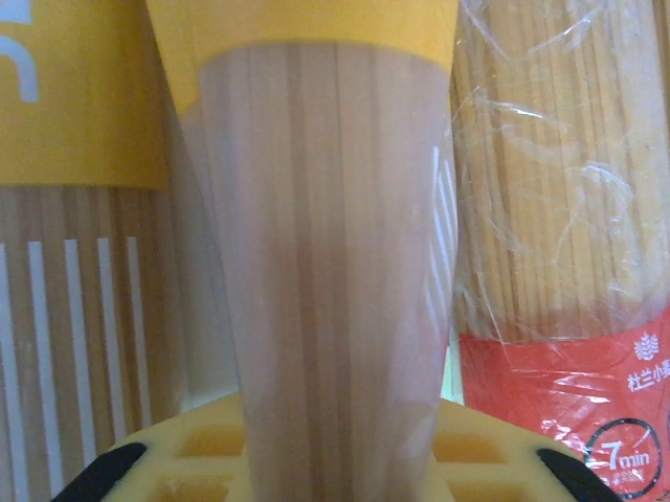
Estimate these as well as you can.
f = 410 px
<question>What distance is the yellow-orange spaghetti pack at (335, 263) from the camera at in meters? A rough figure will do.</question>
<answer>0.05 meters</answer>
